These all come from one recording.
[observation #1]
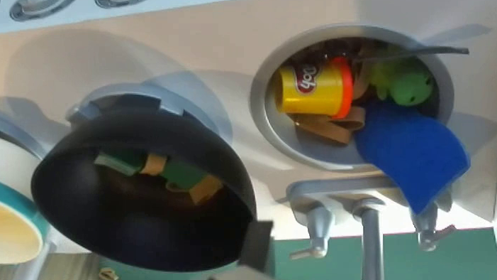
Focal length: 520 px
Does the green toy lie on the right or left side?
Right.

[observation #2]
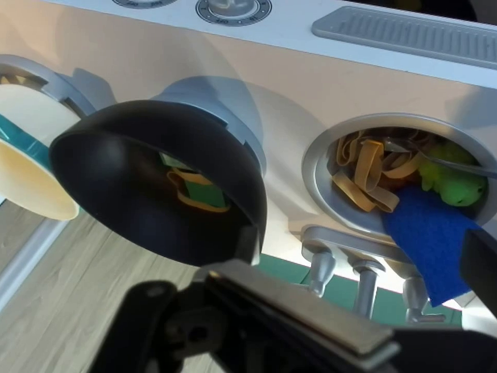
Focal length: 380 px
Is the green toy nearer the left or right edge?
Right.

